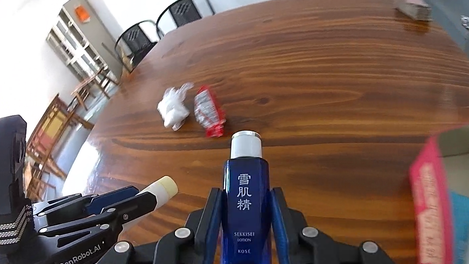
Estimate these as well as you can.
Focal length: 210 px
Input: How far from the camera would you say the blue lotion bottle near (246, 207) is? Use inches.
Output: About 4.2 inches.
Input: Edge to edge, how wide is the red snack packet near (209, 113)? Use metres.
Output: About 0.039 metres.
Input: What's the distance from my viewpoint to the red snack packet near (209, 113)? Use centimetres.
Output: About 28.1 centimetres.
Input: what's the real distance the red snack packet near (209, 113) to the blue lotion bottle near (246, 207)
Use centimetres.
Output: About 19.6 centimetres.
